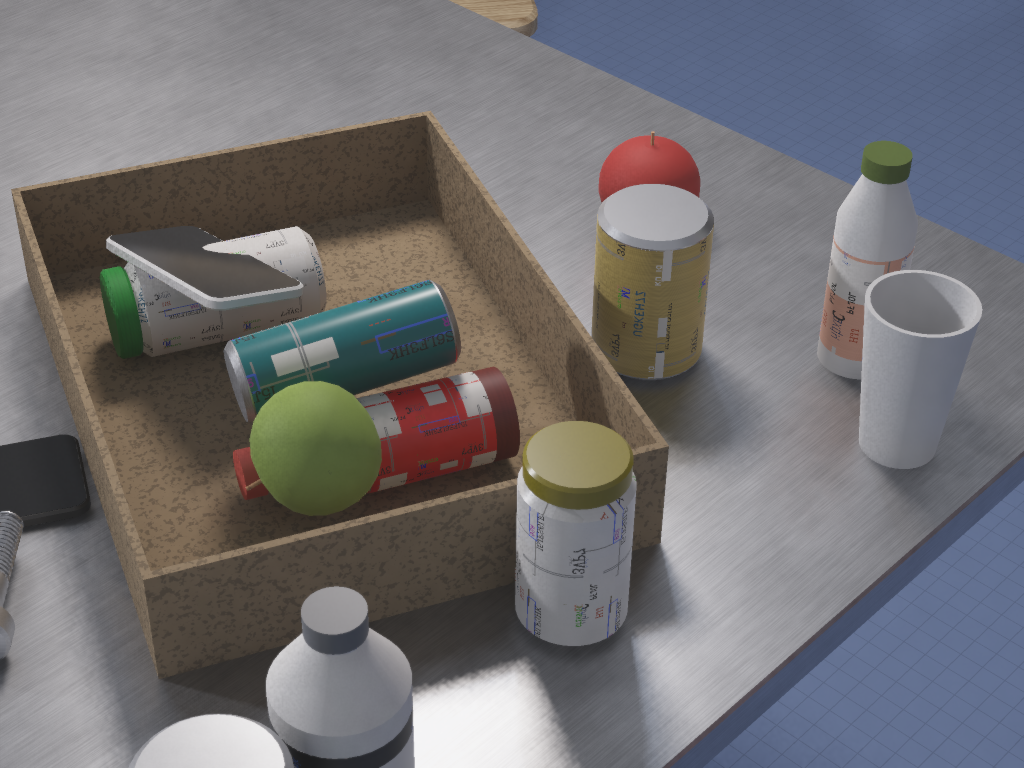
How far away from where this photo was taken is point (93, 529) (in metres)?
1.09

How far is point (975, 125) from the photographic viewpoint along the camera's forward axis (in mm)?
2875

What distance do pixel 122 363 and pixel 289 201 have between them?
7.49 inches

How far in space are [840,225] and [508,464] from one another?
257mm

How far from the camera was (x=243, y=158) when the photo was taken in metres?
1.29

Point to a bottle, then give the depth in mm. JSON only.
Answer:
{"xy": [342, 689], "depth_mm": 827}

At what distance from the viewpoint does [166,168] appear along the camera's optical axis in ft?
4.16

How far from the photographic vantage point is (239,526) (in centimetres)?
108.5

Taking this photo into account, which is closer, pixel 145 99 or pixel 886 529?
pixel 886 529

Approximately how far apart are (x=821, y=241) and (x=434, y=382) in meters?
0.37

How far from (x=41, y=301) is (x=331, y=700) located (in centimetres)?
48.0

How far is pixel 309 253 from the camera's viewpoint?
1204 mm

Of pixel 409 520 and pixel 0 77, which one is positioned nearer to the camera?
pixel 409 520

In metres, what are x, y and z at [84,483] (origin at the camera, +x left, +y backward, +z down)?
(0.257, -1.106, 0.060)

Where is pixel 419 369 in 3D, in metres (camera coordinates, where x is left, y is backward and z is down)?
(0.055, -1.097, -0.009)

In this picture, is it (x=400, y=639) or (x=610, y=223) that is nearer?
(x=400, y=639)

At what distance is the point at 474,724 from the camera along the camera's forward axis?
3.189 feet

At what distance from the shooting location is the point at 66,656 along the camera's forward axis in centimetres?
100.7
